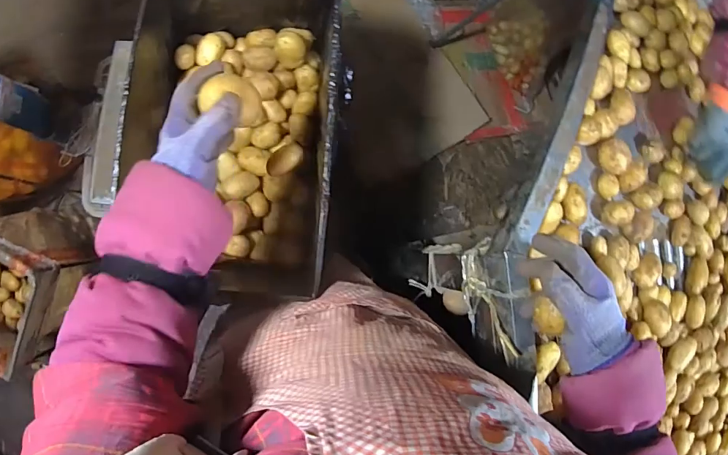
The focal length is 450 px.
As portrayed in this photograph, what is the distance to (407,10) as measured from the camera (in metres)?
1.139

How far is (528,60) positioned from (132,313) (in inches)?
48.09

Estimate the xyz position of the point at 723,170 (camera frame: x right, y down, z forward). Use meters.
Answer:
(0.534, -0.061, 0.501)

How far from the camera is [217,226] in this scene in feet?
1.149

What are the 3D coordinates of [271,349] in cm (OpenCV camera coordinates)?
(-8.1, 11.1, 39.1)

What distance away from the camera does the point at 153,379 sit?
263mm

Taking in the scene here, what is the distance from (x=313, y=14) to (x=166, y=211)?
16.88 inches

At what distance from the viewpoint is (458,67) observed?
1.194m

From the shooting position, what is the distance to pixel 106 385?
0.730ft

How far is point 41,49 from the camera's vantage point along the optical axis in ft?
3.161

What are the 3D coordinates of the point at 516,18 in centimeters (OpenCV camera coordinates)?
(43.3, -55.5, 109.0)

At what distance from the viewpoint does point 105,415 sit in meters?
0.195

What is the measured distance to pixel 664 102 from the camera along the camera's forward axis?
0.595 metres

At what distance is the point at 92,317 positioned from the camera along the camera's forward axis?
271mm

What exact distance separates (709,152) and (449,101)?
2.608 ft

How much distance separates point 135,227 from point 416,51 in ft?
3.422
